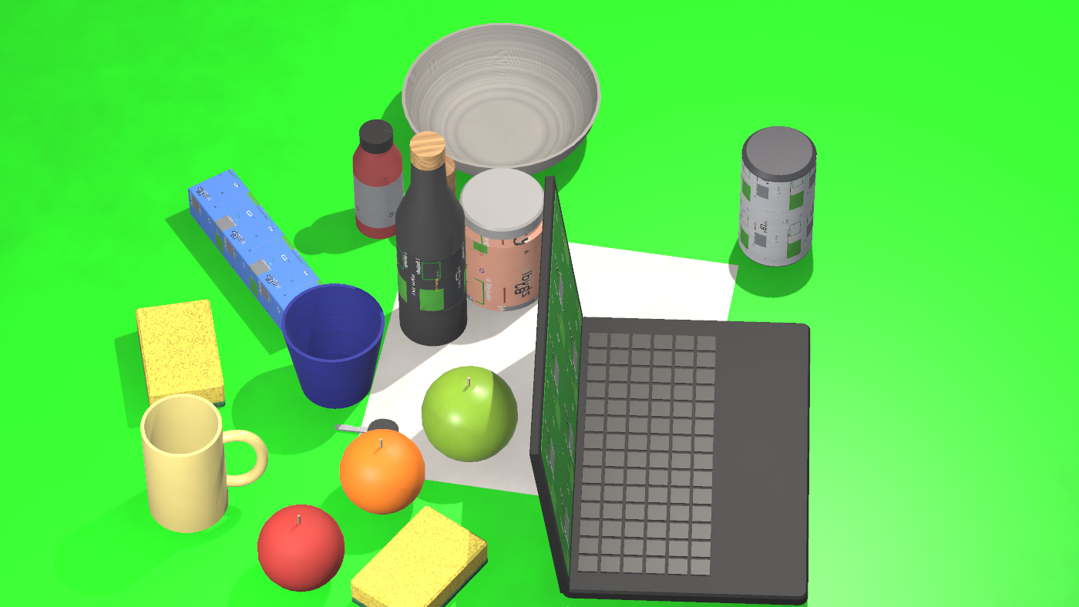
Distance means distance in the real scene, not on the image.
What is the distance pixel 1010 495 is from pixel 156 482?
0.730 meters

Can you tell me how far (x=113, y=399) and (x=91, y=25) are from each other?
1.488 ft

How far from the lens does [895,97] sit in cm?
445.4

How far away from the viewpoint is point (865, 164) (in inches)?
173.26

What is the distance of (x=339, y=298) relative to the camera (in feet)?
13.823

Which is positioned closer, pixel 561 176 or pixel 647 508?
pixel 647 508

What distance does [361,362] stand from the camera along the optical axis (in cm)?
416.5

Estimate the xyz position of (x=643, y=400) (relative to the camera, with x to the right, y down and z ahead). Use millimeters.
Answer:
(90, 84, 4206)

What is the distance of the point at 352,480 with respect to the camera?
13.458 feet

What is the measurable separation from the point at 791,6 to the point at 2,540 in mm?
935

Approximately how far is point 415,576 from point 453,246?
0.301 m

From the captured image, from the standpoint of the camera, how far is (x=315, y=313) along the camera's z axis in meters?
4.219

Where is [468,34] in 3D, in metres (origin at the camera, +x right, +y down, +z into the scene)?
(-0.065, -0.247, 4.439)

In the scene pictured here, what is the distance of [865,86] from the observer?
4.463 metres

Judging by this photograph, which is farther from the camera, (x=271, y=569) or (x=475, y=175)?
(x=475, y=175)

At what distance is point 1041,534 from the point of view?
4.124 meters

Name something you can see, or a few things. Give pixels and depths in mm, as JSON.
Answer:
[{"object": "sponge", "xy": [421, 565], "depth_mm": 4071}, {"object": "jar", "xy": [502, 238], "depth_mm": 4211}]
